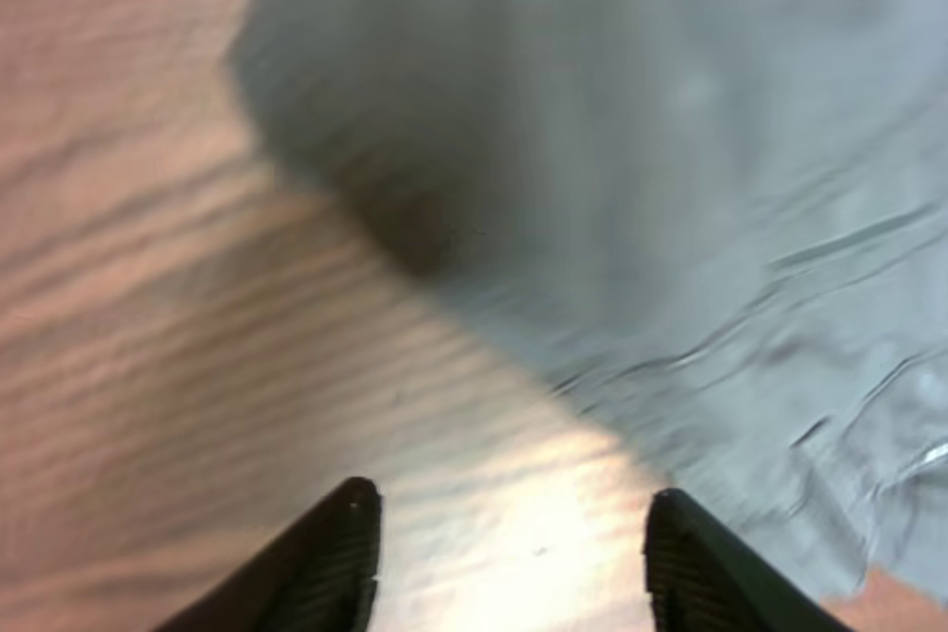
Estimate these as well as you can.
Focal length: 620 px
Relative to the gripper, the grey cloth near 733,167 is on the right.
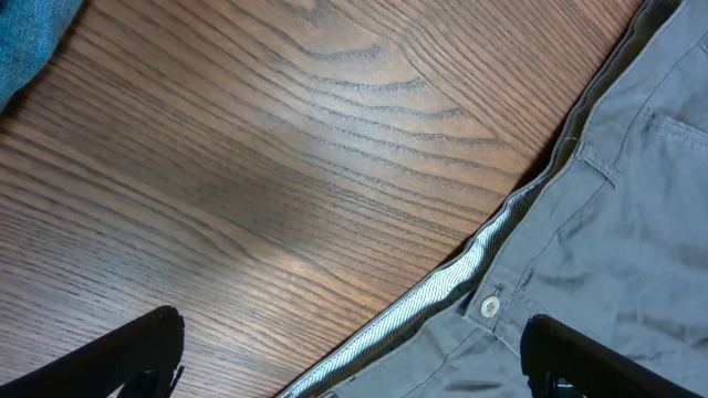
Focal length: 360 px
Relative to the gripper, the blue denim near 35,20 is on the left.
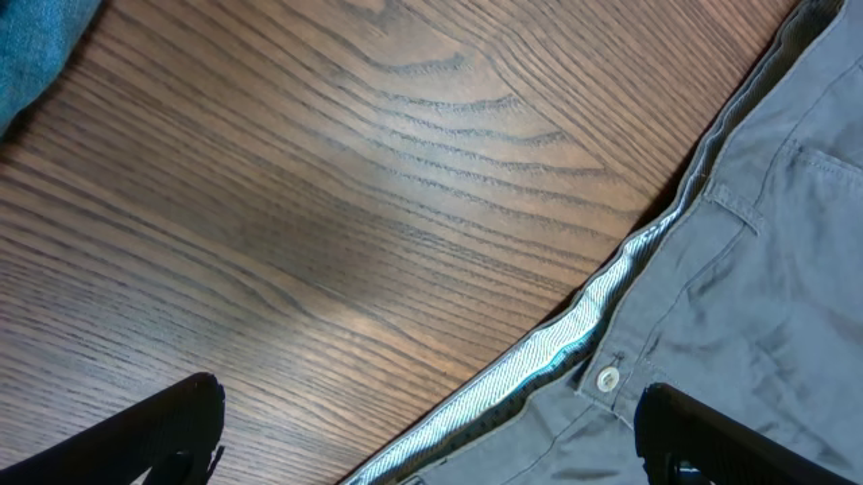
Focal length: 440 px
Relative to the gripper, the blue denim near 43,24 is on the left.
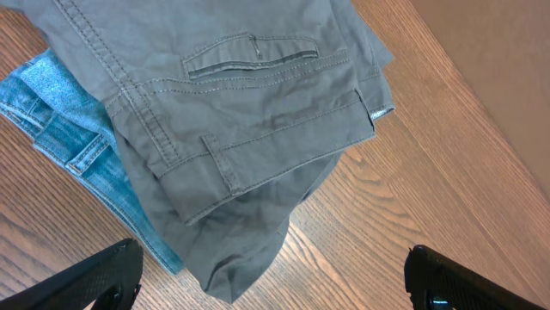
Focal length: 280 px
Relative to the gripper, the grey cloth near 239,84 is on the left.
